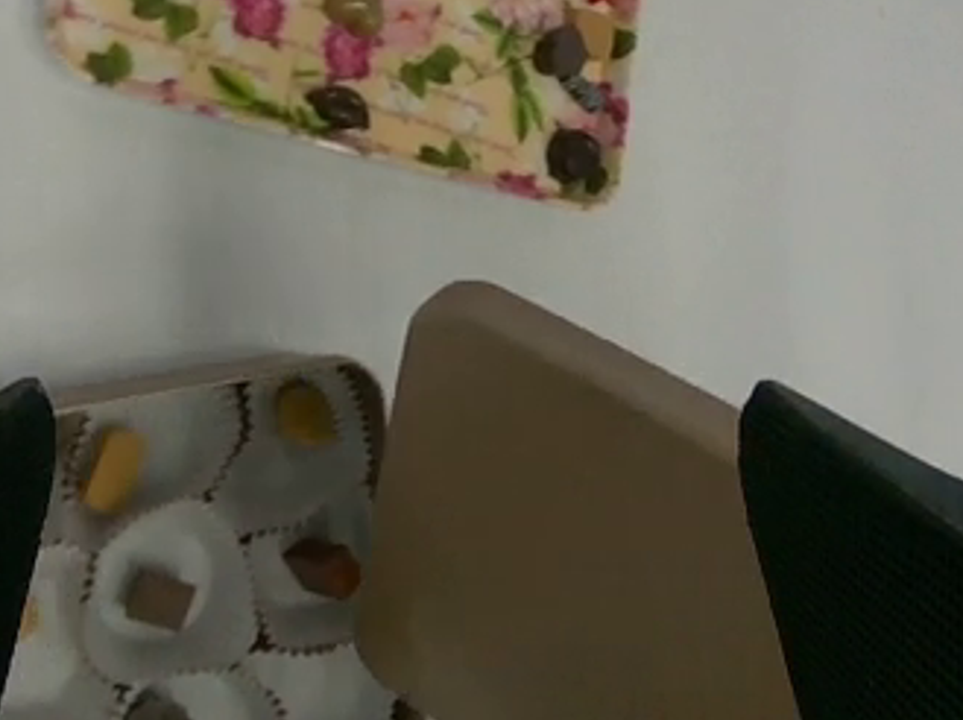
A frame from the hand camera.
Which side of the frame, left or right, would you cut away to lose the white paper cup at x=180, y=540 while keeping the lid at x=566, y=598?
Left.

If the lid were pushed straight away from the white paper cup, which way would it move from the camera's view, right or left?
Right.

